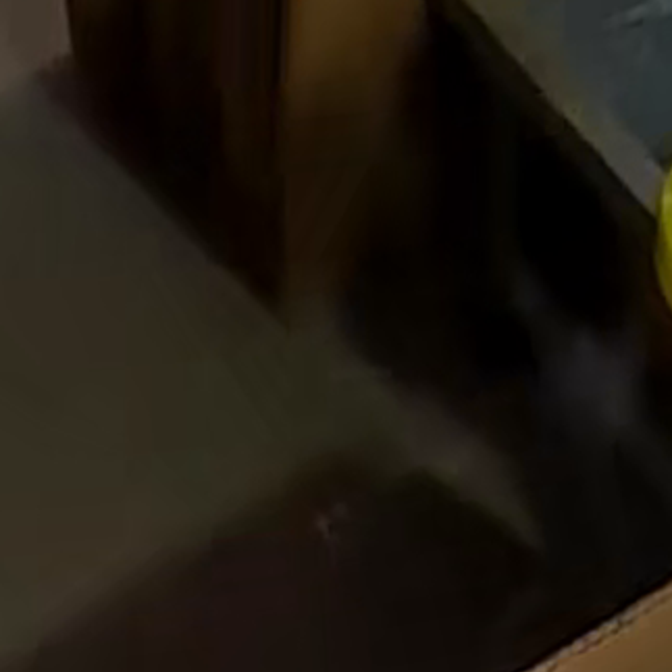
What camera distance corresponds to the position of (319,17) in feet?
3.712

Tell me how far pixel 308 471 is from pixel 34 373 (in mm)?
356

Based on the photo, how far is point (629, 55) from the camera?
1024 mm

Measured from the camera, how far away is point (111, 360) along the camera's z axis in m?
1.585

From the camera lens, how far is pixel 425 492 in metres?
1.349

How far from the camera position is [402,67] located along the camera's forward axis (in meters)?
1.137

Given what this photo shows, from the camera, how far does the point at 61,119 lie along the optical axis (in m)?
1.588

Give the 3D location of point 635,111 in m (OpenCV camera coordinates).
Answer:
(0.191, -0.144, 1.045)

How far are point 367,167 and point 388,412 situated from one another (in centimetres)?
21.7

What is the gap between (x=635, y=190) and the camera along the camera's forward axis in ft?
3.528

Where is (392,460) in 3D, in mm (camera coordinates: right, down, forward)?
(47, 103, 1363)

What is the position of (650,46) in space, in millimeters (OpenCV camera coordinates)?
(196, -181, 1018)

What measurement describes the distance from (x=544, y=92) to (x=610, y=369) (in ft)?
0.758

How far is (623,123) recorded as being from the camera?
105.4 cm

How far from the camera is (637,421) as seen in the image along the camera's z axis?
119.3 centimetres

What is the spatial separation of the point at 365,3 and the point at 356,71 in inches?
2.91

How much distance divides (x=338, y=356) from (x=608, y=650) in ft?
2.324
